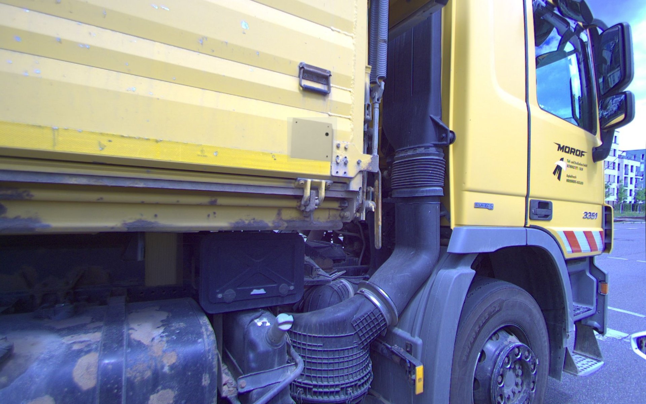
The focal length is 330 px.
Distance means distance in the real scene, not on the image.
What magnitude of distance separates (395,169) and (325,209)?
46.1 inches

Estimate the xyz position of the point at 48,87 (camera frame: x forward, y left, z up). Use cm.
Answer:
(104, 87, 35)

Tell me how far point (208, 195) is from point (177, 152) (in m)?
0.22

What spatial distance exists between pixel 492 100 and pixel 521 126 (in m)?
0.24

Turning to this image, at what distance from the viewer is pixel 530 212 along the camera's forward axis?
1971mm

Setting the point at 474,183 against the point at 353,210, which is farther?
the point at 353,210

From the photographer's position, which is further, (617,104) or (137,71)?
(617,104)

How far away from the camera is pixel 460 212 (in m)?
1.71

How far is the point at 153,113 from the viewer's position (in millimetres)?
1242

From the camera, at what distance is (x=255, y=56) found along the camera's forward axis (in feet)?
3.71

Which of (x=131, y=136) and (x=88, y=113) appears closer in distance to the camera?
(x=88, y=113)

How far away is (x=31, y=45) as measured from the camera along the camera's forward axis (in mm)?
1014

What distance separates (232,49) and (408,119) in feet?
3.31

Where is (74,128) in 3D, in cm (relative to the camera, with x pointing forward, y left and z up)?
(108, 82, 24)

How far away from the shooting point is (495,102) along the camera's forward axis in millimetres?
1642

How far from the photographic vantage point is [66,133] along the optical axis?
1.07 m

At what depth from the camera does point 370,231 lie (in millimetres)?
2248

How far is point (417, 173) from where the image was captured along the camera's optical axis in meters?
1.73

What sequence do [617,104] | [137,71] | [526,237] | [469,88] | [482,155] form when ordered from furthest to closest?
[617,104] > [526,237] > [482,155] > [469,88] > [137,71]

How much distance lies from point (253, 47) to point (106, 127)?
1.89ft

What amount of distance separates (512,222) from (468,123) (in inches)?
23.6

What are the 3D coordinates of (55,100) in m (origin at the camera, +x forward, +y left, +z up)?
(1.05, 0.86, 0.32)

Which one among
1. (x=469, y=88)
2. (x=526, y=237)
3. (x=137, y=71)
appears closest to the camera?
(x=137, y=71)
